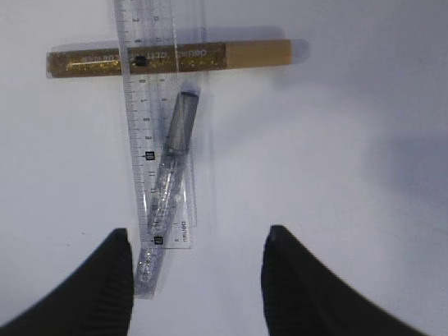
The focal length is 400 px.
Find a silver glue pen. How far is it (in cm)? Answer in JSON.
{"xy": [176, 150], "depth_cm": 21.9}
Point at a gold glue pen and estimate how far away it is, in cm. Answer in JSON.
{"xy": [216, 56], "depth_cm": 20.3}
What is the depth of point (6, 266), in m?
0.270
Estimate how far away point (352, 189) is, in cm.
22.2
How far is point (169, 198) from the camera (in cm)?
22.6
